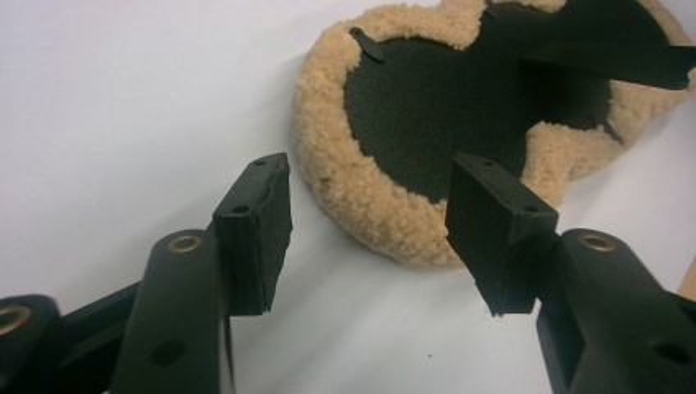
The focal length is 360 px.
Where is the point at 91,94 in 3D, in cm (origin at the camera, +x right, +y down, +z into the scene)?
(-10.6, -4.3, 14.6)

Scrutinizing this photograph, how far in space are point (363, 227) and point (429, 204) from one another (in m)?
0.028

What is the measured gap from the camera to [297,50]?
18.7cm

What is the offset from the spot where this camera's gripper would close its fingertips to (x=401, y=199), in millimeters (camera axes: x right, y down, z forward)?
(16, 5, 30)

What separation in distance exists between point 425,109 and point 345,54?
0.142 feet

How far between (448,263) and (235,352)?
0.087 metres

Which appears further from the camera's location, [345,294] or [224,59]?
[224,59]

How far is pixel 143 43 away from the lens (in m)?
0.163

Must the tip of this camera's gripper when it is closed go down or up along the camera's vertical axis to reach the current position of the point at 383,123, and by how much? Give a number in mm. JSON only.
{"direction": "up", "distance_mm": 26}

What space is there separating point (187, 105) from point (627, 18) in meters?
0.276

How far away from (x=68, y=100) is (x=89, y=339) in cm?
12.2

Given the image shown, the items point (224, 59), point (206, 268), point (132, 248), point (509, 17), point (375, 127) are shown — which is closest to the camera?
point (206, 268)

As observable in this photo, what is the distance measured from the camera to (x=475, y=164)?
9.7cm

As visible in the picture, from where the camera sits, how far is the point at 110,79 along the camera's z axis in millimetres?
151

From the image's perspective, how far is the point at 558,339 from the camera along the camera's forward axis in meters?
0.067

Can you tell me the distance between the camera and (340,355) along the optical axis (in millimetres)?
134

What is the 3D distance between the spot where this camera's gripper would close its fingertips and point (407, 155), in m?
0.047

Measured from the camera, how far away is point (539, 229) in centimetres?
7.6

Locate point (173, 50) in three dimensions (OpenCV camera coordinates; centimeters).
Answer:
(-8.2, -6.9, 16.6)

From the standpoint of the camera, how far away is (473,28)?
188 millimetres

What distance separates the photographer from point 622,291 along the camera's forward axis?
0.197 feet

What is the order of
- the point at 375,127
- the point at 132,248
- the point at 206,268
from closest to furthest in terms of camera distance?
1. the point at 206,268
2. the point at 132,248
3. the point at 375,127

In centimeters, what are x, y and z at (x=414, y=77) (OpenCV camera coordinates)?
(3.1, -5.6, 16.6)

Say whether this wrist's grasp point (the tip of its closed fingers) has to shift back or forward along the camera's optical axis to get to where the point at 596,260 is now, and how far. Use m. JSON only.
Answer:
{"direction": "back", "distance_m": 0.040}

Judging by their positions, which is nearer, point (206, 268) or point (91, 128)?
point (206, 268)

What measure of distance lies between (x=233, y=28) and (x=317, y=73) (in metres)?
0.065

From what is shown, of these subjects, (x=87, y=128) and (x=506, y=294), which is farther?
(x=87, y=128)
